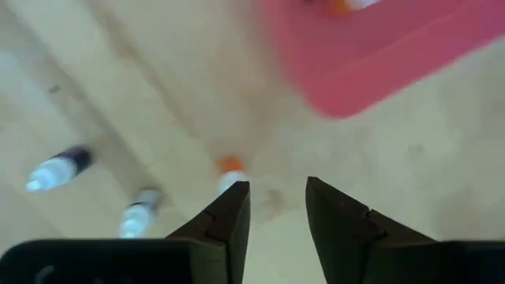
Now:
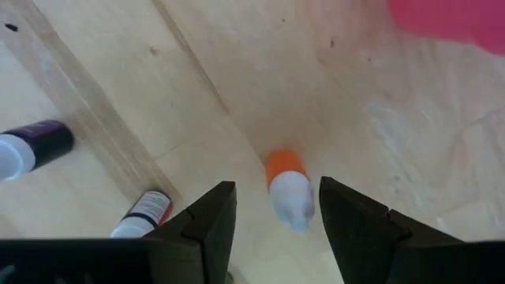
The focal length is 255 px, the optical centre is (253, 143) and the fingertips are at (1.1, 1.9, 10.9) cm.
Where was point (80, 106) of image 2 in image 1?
[96, 135]
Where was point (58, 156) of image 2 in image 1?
[84, 169]
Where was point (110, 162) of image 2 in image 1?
[116, 171]
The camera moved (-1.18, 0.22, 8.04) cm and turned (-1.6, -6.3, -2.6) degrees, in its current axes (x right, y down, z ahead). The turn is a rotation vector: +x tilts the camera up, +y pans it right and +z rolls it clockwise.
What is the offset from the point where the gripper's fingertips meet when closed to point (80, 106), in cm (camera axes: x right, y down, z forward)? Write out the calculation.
Same point in image 1: (96, 135)
Lens distortion: small
Corrected for the turn = (96, 135) rotated by (1.6, 6.3, 2.6) degrees = (133, 122)
Disparity in x = 133 − 80 = 53 px
Pixels from centre = 133 − 253 = -120 px
Depth = (focal length × move right − pixels from centre × move ahead) ÷ disparity = (255 × (-1.18) − (-120) × 8.04) ÷ 53 = (-300.9 − (-964.8)) ÷ 53 = 663.9 ÷ 53 = 12.5 cm
Right of the camera = (x − centre x) × depth ÷ focal length = (80 − 253) × 12.5 ÷ 255 = -8.5 cm
Down from the camera = (y − centre y) × depth ÷ focal length = (106 − 143) × 12.5 ÷ 255 = -1.8 cm
From the fingertips = (right, down, depth) − fingertips = (-8.5, -1.8, 12.5) − (1.1, 1.9, 10.9) = (-9.6, -3.7, 1.6) cm
Would the fingertips close on that exact spot? no
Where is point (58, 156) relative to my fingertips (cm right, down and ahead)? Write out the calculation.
Same point in image 1: (84, 169)
Lens distortion: small
Corrected for the turn = (84, 169) rotated by (1.6, 6.3, 2.6) degrees = (121, 154)
Disparity in x = 121 − 58 = 63 px
Pixels from centre = 121 − 253 = -132 px
Depth = (focal length × move right − pixels from centre × move ahead) ÷ disparity = (255 × (-1.18) − (-132) × 8.04) ÷ 63 = (-300.9 − (-1061.28)) ÷ 63 = 760.38 ÷ 63 = 12.1 cm
Right of the camera = (x − centre x) × depth ÷ focal length = (58 − 253) × 12.1 ÷ 255 = -9.3 cm
Down from the camera = (y − centre y) × depth ÷ focal length = (156 − 143) × 12.1 ÷ 255 = 0.6 cm
From the fingertips = (right, down, depth) − fingertips = (-9.3, 0.6, 12.1) − (1.1, 1.9, 10.9) = (-10.4, -1.3, 1.2) cm
Would the fingertips close on that exact spot? no
